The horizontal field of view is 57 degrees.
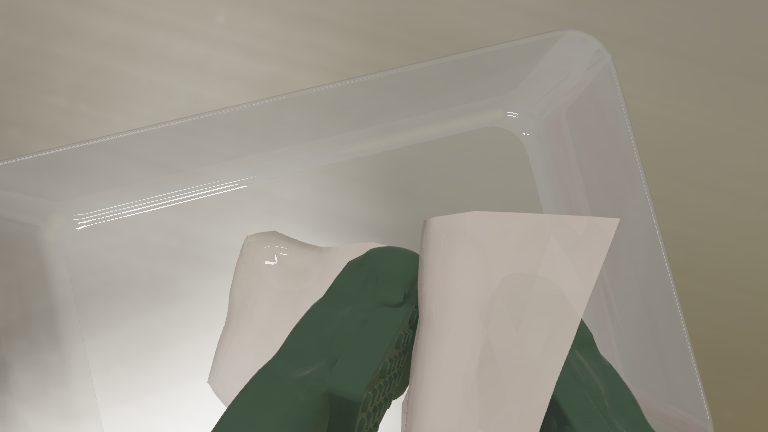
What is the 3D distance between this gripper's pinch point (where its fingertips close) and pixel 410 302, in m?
0.019

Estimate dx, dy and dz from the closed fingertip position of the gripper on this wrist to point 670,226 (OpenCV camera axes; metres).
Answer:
(0.081, -0.017, 0.096)

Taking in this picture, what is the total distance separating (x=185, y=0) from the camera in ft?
0.752

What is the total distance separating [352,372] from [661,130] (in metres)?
0.172

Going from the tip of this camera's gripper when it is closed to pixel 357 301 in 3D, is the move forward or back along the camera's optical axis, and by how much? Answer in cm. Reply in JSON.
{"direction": "back", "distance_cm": 1.8}

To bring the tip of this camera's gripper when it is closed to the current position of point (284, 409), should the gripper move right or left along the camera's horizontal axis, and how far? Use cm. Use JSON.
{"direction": "left", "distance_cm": 2.4}

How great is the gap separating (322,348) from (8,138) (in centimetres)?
16.9

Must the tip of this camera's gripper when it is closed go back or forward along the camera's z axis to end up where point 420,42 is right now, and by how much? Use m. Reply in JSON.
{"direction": "forward", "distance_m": 0.097}

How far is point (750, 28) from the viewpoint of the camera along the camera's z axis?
0.235m

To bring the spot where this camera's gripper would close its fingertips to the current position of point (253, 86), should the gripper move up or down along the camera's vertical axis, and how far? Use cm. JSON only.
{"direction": "up", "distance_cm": 6.3}

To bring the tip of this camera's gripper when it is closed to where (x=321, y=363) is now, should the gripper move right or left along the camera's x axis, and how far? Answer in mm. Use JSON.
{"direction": "left", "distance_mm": 21}

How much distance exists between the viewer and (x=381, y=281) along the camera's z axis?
11.7cm

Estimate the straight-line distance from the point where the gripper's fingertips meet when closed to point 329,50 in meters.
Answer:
0.125

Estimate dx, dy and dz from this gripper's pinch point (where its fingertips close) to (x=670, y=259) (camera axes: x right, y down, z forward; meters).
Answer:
(0.081, -0.007, 0.095)

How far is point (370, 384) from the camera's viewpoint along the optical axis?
9.7 centimetres

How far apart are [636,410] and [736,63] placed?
17.1cm

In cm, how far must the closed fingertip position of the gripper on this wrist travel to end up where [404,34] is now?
12.6

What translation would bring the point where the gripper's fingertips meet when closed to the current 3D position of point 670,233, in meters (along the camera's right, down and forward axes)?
(0.081, -0.015, 0.096)

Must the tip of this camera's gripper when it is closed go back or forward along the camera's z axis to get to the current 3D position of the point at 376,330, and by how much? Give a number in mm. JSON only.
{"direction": "back", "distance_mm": 26}

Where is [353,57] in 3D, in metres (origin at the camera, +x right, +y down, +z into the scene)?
(-0.010, -0.051, 0.230)
